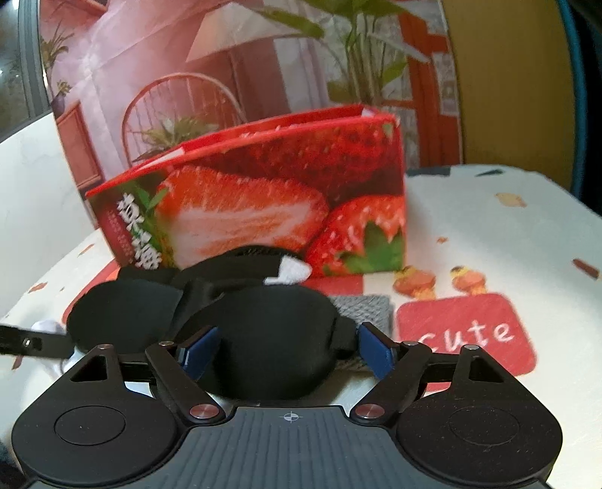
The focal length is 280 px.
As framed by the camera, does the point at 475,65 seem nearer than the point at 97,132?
Yes

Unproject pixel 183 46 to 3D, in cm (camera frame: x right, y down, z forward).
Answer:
(-26.0, -54.2, 51.5)

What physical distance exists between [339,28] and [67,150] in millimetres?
984

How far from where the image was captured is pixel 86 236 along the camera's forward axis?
985 millimetres

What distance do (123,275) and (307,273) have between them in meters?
0.20

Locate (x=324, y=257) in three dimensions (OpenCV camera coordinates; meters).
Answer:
(0.031, -0.005, 0.236)

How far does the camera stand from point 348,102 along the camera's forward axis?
54.3 centimetres

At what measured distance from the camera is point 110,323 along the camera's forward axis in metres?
0.17

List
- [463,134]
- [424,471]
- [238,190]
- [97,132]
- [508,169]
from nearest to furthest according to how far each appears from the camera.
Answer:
[424,471] → [238,190] → [508,169] → [463,134] → [97,132]

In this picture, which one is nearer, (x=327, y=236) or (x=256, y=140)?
(x=256, y=140)

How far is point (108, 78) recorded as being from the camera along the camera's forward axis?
57.9 centimetres

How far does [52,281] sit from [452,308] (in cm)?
62.9

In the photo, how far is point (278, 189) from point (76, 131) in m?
0.97

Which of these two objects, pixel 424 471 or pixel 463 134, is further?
pixel 463 134

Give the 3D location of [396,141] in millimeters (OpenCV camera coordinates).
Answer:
(75, -84, 171)

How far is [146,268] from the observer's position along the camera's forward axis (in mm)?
282

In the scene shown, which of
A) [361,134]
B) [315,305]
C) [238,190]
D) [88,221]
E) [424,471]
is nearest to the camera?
[424,471]

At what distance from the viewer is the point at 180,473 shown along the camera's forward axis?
0.04 metres

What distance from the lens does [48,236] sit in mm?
904

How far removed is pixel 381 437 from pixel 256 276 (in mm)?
180

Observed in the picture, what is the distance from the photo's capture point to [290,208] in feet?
0.71

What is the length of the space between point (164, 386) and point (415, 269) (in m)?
0.22

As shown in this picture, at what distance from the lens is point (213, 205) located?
225 millimetres
